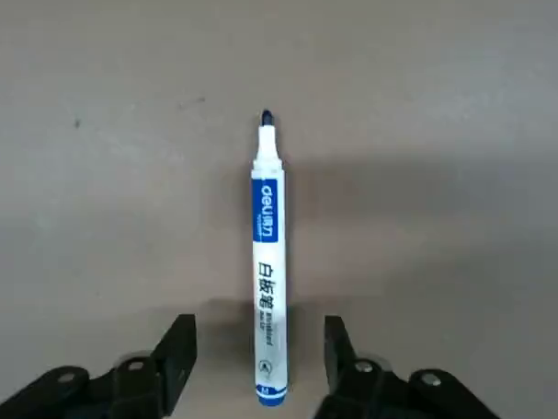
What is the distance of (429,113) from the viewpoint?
166 millimetres

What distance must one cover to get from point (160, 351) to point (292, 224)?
0.081 m

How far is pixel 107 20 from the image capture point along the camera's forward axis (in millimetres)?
161

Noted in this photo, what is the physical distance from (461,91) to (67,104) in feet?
0.599

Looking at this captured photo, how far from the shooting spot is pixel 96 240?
0.170 metres

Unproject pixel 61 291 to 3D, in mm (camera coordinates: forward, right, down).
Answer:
(172, -106, 40)

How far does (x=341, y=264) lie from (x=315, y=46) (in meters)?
0.102

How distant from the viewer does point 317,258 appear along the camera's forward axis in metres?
0.171

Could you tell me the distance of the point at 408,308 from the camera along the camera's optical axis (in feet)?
0.571

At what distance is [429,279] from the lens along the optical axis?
173 mm

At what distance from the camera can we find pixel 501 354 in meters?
0.177

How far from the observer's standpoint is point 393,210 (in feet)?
0.557

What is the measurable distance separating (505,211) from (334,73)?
0.105 metres

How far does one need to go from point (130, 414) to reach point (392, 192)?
0.137 meters

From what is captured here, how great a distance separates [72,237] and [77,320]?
4.1cm

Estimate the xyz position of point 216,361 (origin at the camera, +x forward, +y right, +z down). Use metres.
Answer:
(0.175, -0.031, 0.075)

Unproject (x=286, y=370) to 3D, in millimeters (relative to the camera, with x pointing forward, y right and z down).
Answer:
(165, 3, 75)

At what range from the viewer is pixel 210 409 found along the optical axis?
17.7 cm
